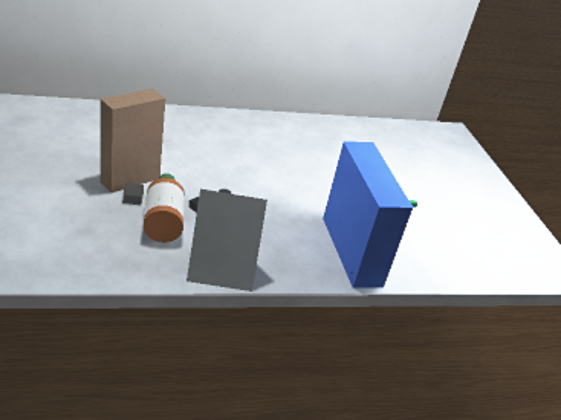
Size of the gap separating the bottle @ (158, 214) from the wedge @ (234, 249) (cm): 2.7 centimeters
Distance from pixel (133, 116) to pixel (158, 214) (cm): 18.3 centimeters
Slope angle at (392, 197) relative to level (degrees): 0 deg
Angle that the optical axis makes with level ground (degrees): 34 deg
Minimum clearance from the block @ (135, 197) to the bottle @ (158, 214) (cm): 1.2 centimeters
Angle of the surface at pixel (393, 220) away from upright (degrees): 0 deg
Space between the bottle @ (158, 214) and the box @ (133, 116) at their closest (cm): 4.0 centimeters
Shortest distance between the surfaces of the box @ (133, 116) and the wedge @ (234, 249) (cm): 20.5 centimeters
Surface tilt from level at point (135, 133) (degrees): 90 deg
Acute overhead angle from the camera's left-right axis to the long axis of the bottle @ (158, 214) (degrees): 85 deg
